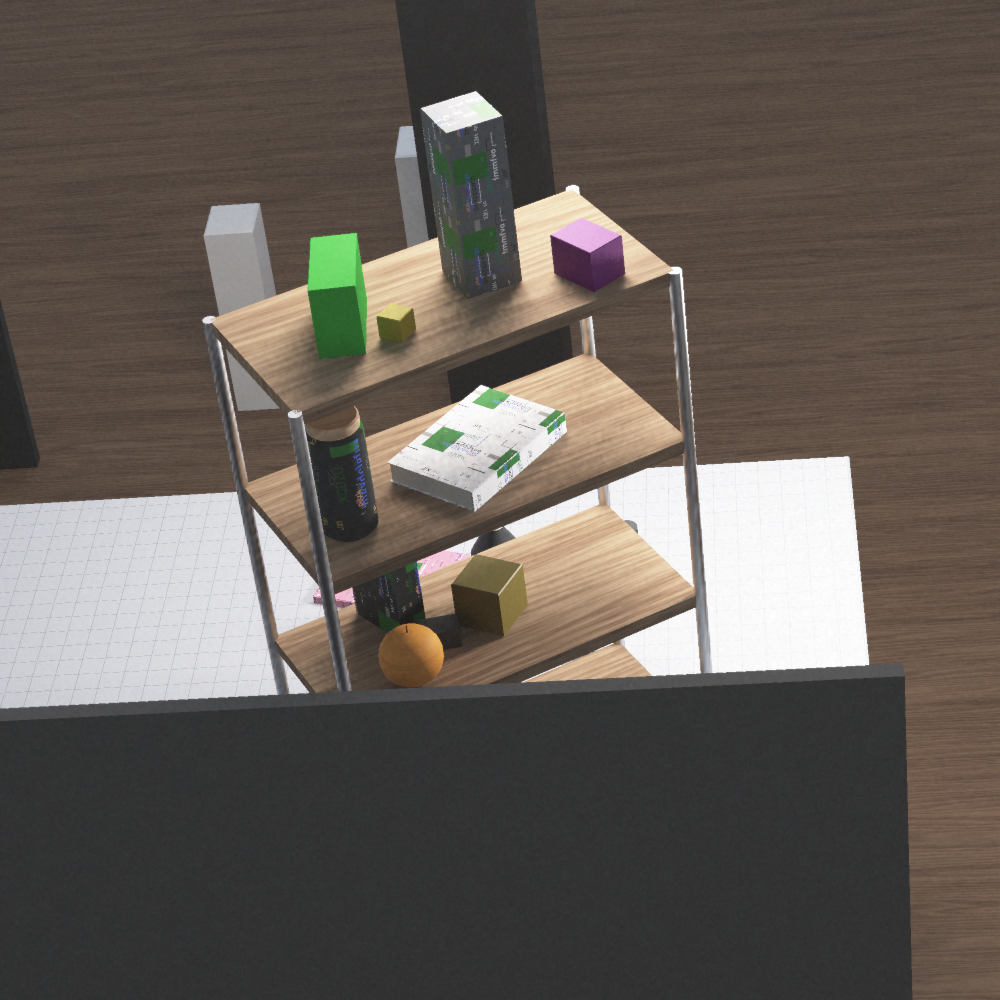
1. depth of the box near [337, 296]
Reply in plain English.
The box near [337, 296] is at a depth of 2.86 m.
2. Let me know the depth of the cube near [396, 323]. Reply in plain English.
The cube near [396, 323] sits 2.90 m from the camera.
3. which of point [914, 681] and the jar near [342, 476] does the camera see from farther away
Reply in plain English.
Between point [914, 681] and the jar near [342, 476], the object deeper in the scene is point [914, 681].
4. In terms of distance from the camera, by what margin does point [571, 115] exceed point [287, 393]? Reply in plain English.
Along the optical axis, point [571, 115] lies beyond point [287, 393] by 3.92 m.
5. Work out which of point [755, 837] and point [641, 670] is closer to the camera. Reply in plain English.
Between point [641, 670] and point [755, 837], the nearer to the camera turns out to be point [755, 837].
